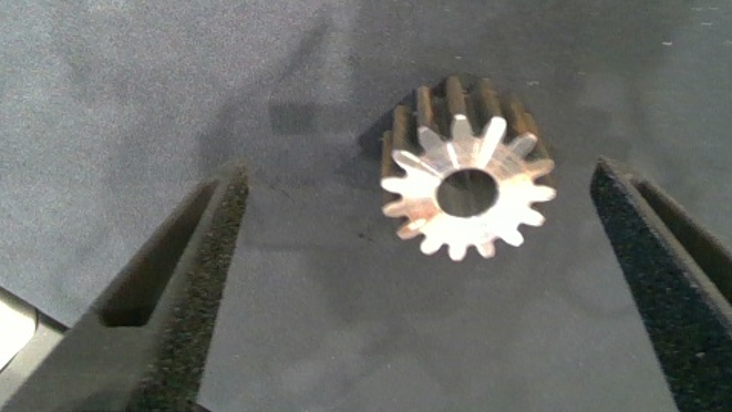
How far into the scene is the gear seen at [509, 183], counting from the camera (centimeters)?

11.5

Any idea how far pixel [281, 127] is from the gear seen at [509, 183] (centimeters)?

6.4

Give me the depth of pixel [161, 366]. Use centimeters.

7.5

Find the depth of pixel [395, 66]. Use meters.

0.127

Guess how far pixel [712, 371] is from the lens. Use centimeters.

7.9

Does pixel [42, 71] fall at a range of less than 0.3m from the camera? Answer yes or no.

yes

